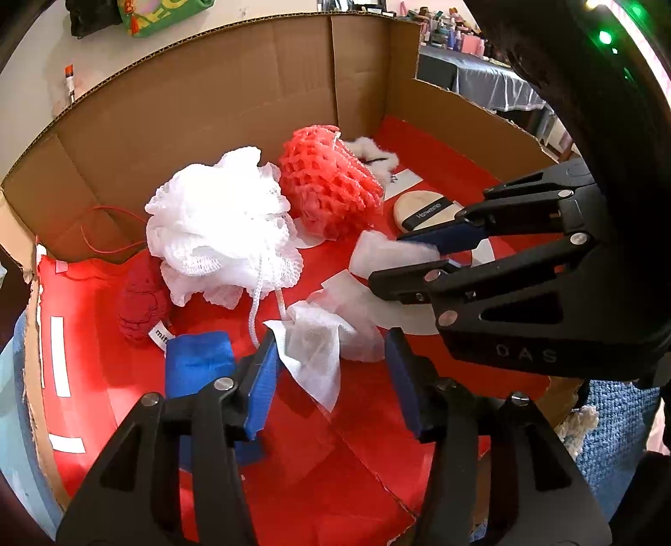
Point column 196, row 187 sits 4 inches from the camera.
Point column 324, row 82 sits 7 inches from the camera.
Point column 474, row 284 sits 3 inches from the camera.
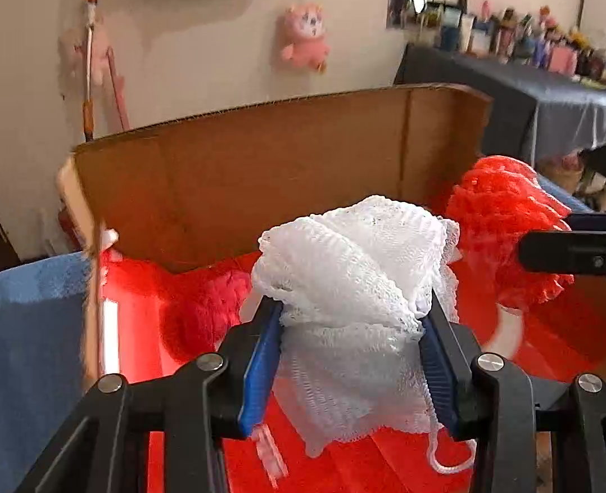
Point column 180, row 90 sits 41 inches from the camera.
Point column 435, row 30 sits 41 inches from the camera.
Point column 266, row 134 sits 10 inches from the camera.
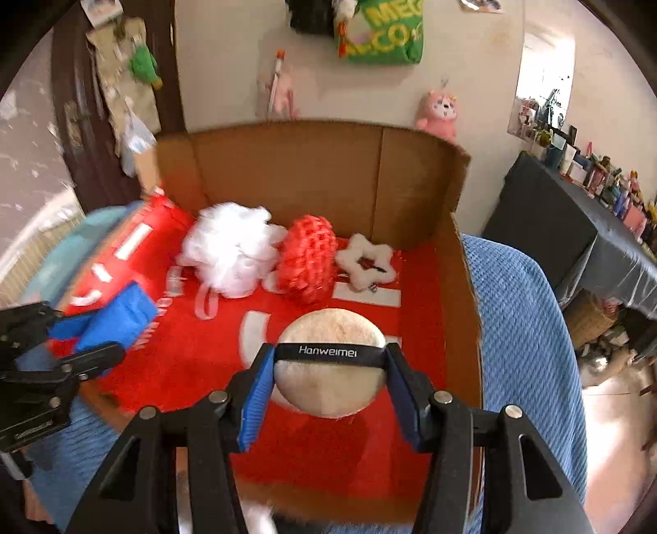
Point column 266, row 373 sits 4 inches from the camera.
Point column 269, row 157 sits 9 inches from the camera.
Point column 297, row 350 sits 4 inches from the camera.
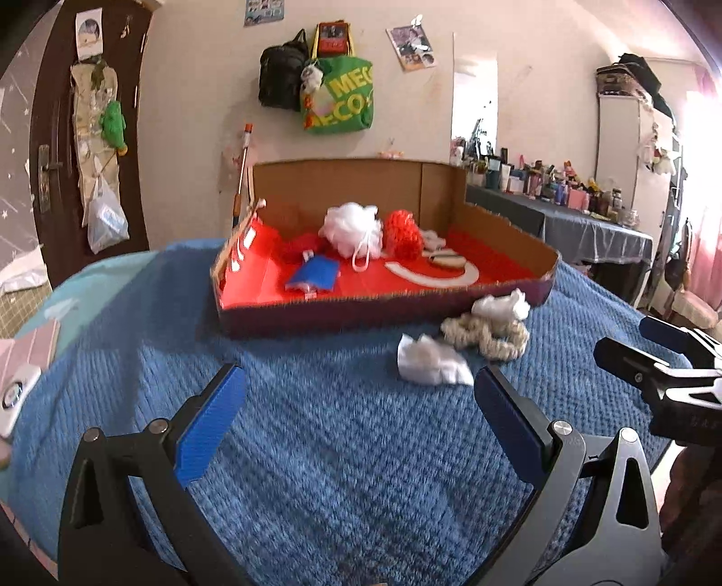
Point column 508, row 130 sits 49 inches from the camera.
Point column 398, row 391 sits 7 inches from the camera.
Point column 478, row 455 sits 5 inches from the camera.
